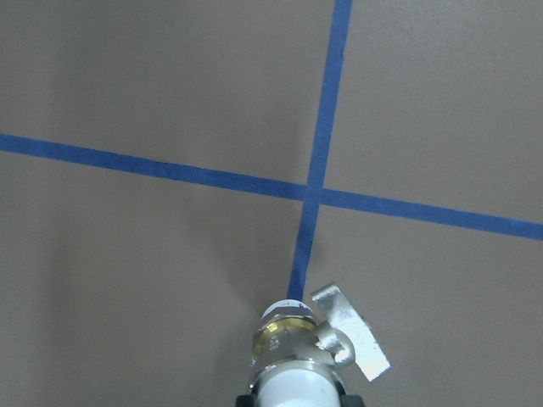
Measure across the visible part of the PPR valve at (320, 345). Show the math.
Real size ≈ 6.0 cm
Edges: (252, 345), (379, 345)
Size in the image = 379 − 252 = 127 px
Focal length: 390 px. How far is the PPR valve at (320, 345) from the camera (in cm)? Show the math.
Distance = focal length × real size ÷ size in the image = 390 × 6.0 ÷ 127 = 18.4 cm
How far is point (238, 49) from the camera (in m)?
0.226
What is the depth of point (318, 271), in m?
0.242
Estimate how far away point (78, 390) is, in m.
0.252
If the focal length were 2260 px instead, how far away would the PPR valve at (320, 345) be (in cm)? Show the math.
Distance = focal length × real size ÷ size in the image = 2260 × 6.0 ÷ 127 = 106.8 cm
